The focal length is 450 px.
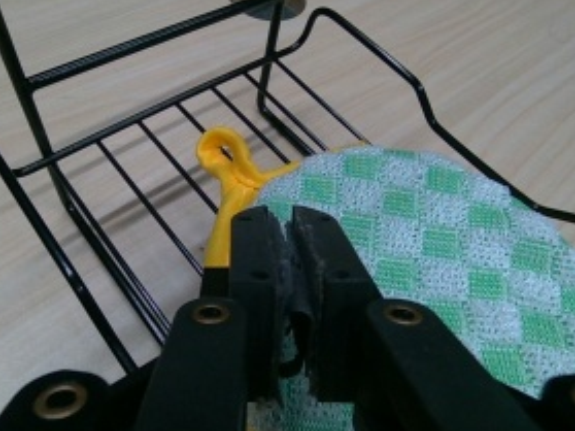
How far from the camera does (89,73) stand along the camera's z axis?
0.721ft

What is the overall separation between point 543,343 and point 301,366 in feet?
0.206

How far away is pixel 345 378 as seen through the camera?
3.14 inches

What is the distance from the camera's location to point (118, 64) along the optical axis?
22.7 cm

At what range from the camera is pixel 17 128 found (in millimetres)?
195

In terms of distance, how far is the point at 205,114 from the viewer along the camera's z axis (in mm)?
219

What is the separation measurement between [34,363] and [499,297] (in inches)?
5.79

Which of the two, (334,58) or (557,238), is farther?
(334,58)

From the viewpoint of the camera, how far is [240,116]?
213 mm

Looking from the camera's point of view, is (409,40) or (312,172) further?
(409,40)

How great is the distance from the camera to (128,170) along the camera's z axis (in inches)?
7.63

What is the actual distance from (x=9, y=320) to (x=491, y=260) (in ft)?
0.521

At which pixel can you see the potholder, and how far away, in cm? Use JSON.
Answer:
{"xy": [462, 254], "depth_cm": 12.5}

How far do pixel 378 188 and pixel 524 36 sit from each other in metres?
0.249

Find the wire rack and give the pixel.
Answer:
(114, 151)

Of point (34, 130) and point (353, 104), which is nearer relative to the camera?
point (34, 130)

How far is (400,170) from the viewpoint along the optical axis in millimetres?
138

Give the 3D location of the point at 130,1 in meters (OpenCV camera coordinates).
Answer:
(-0.092, -0.126, 0.256)

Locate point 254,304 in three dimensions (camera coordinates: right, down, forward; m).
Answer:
(-0.006, 0.015, 0.077)
